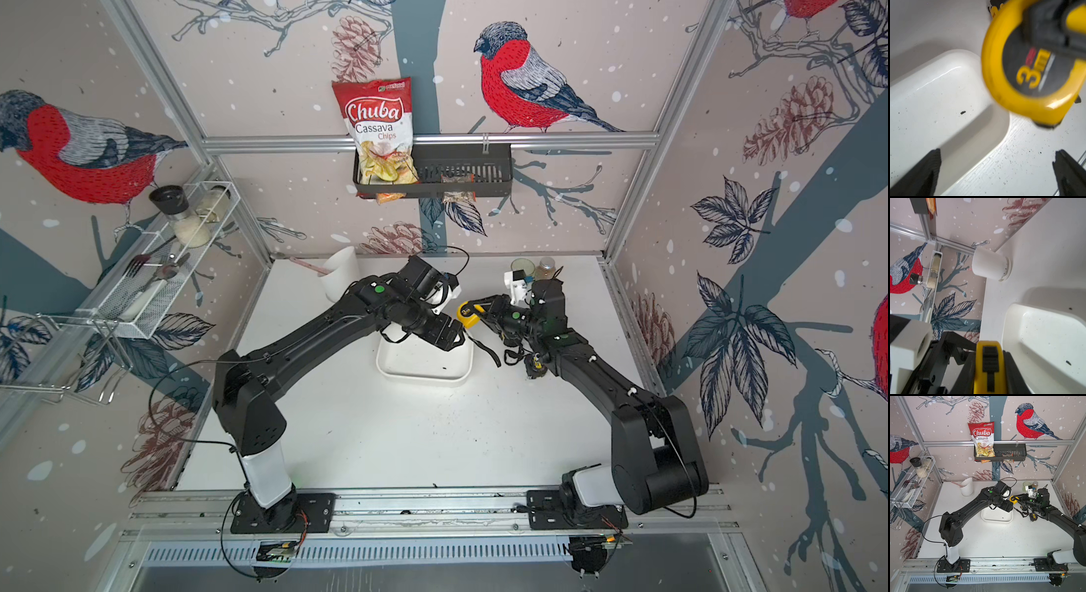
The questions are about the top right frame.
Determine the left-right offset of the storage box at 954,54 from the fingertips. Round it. About 7 cm left, I think.
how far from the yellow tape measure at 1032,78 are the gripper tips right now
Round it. About 6 cm from the yellow tape measure at 1032,78.
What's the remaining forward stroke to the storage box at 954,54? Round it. About 14 cm.
